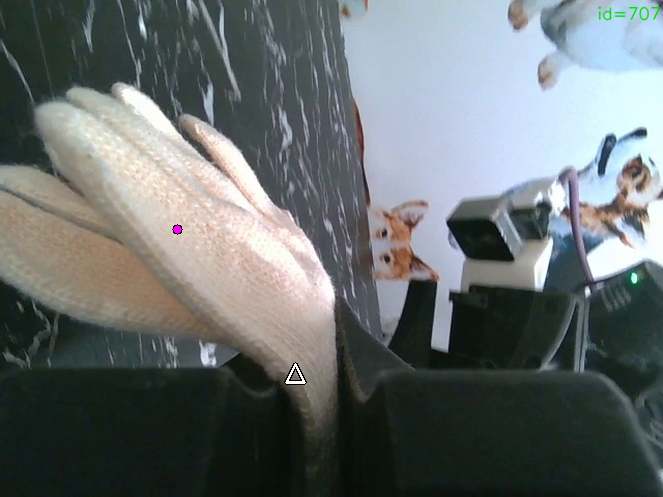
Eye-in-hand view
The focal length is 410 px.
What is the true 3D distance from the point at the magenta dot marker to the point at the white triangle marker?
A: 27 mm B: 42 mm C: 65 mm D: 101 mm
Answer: B
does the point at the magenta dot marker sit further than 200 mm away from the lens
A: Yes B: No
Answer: B
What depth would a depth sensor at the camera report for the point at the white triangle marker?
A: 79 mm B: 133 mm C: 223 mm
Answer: A
